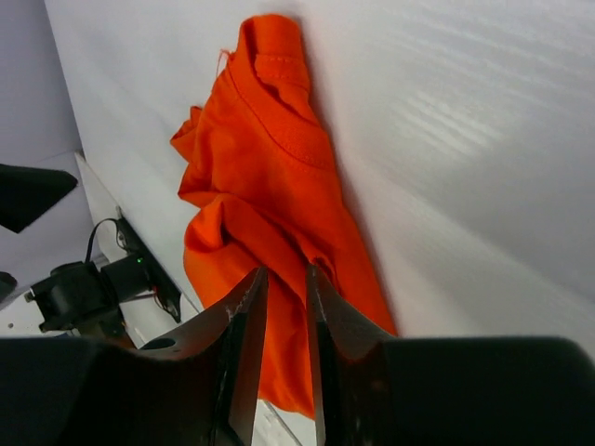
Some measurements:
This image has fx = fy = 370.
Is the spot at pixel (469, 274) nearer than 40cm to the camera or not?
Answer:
Yes.
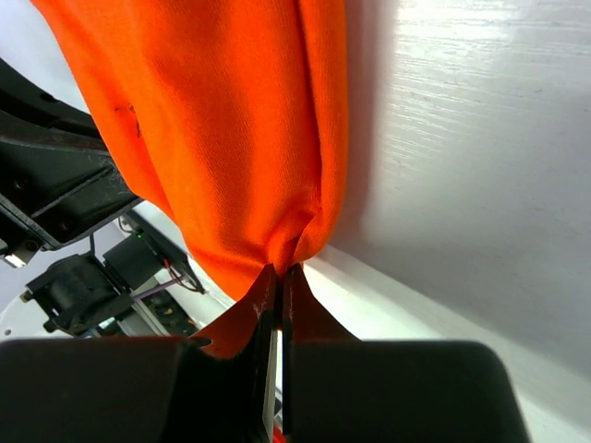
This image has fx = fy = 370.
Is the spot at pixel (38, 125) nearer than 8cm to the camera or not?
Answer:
No.
